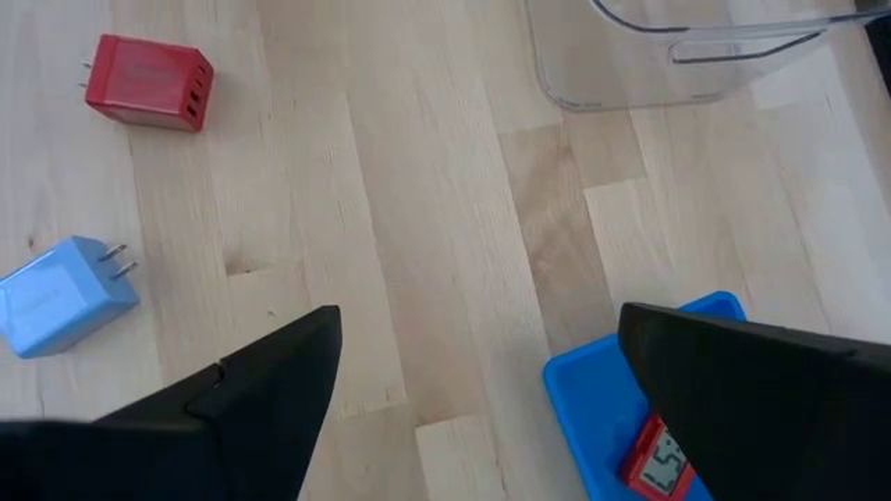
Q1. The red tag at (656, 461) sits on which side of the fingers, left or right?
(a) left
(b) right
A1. (b)

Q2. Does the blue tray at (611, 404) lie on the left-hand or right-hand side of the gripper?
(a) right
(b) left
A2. (a)

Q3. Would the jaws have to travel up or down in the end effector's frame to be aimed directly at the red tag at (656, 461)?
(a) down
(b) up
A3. (a)

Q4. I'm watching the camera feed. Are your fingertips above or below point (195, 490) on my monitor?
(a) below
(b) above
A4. (b)

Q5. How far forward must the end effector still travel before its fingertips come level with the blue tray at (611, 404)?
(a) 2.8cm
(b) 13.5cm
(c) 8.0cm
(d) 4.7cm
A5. (b)

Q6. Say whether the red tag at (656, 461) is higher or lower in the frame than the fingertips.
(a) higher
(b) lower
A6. (b)

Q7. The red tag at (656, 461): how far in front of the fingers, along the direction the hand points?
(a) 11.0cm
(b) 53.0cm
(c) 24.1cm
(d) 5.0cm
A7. (a)

